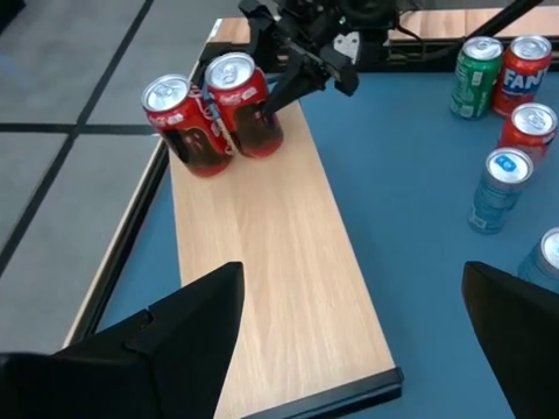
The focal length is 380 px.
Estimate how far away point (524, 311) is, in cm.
7.9
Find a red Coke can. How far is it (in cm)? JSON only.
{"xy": [531, 123], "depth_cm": 48.7}
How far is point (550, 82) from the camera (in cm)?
68.4
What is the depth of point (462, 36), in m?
0.744
